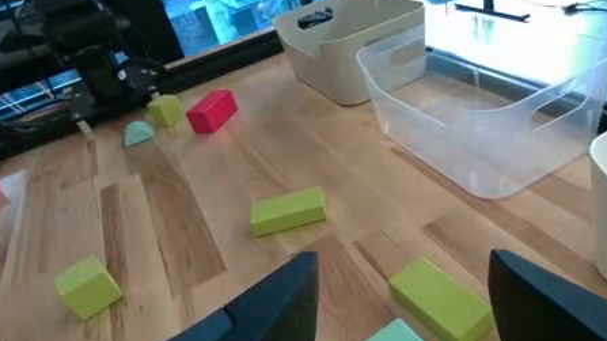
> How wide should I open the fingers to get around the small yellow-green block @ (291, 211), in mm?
About 28 millimeters across.
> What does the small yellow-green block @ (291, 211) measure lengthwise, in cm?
I'd guess 6.2 centimeters.
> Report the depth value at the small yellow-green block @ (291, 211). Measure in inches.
14.1 inches, roughly.
